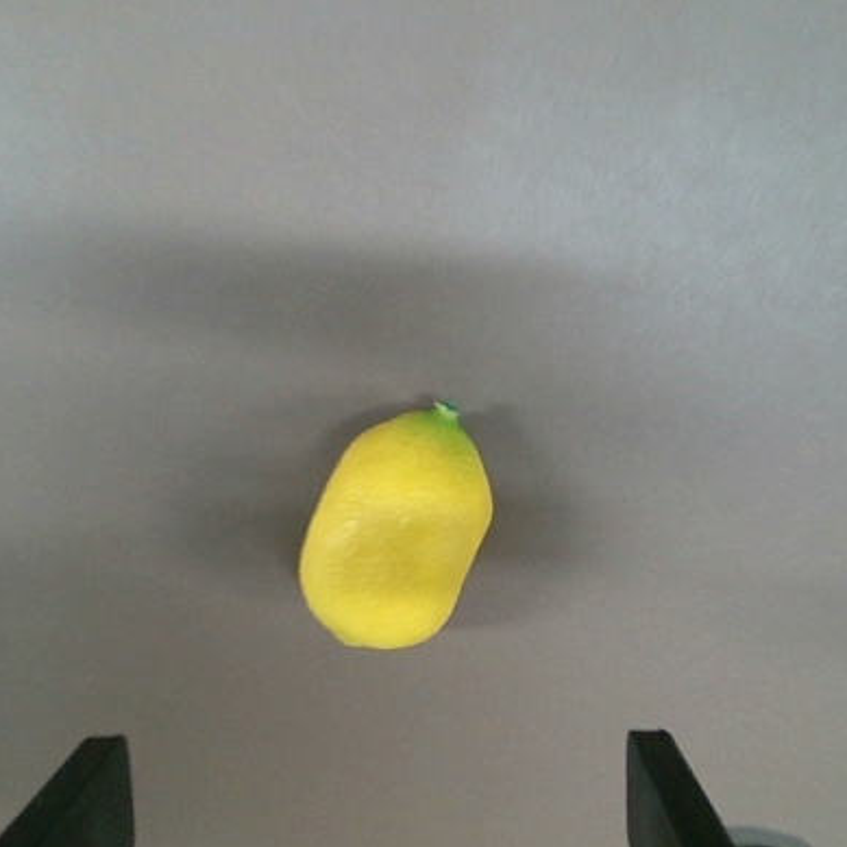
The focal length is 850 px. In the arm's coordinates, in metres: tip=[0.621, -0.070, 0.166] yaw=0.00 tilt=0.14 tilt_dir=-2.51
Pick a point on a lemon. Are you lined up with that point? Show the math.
Lemon: pixel (403, 510)
Spot straight below the gripper: (440, 547)
Offset right in the picture: about -0.012 m
Offset up in the picture: about 0.013 m
Picture right, in the arm's axes = (cos(yaw), sin(yaw)) = (cos(0.00), sin(0.00)) = (1.000, 0.000)
Picture up, in the arm's axes = (-sin(yaw), cos(yaw)) = (0.000, 1.000)
Move = offset right * picture right + offset up * picture up = -0.012 * (1.000, 0.000) + 0.013 * (0.000, 1.000) = (-0.012, 0.013) m
Target = tip + move = (0.621, -0.070) + (-0.012, 0.013) = (0.609, -0.057) m
Length of the move = sqrt((-0.012)^2 + 0.013^2) = 0.018 m
Lined up (within 0.02 m)? 0.018 < 0.02, so yes
